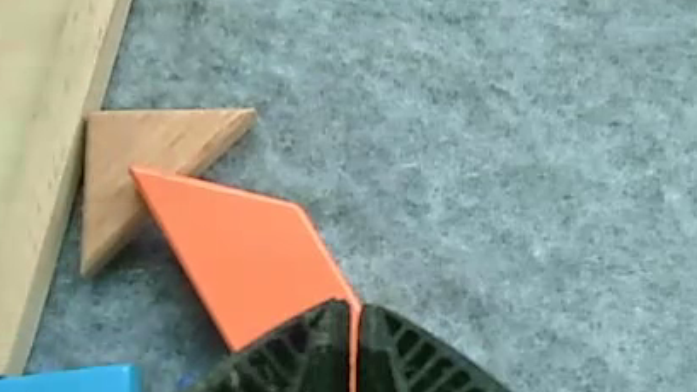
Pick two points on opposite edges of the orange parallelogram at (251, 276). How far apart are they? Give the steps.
Actual size ≈ 2.5 cm
Opposite edges: (205, 304), (319, 235)
Size in pixels = √((319 − 205)² + (304 − 235)²) = 133 px
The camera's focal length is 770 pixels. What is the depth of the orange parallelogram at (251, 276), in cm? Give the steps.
Depth = focal length × actual size ÷ size in pixels = 770 × 2.5 ÷ 133 = 14.5 cm
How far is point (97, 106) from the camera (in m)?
0.170
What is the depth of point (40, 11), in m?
0.178
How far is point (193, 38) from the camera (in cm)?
18.1
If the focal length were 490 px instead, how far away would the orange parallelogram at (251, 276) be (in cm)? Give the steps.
Depth = focal length × actual size ÷ size in pixels = 490 × 2.5 ÷ 133 = 9.2 cm
